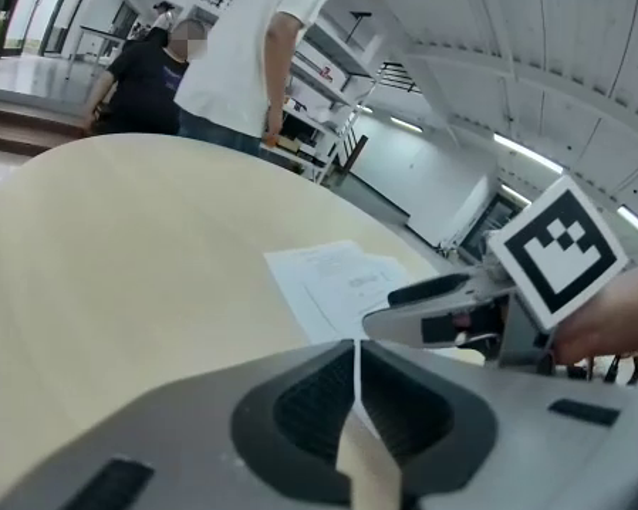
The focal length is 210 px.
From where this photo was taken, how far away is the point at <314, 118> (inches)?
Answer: I'd say 81.4 inches.
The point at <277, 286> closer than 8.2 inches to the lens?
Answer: no
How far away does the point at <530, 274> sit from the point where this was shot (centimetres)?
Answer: Looks like 8.0 centimetres.
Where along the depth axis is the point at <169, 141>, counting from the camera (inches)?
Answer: The point at <169, 141> sits about 18.5 inches away.
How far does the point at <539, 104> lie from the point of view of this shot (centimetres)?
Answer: About 139.7 centimetres.
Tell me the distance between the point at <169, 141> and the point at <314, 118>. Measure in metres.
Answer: roughly 2.013 metres
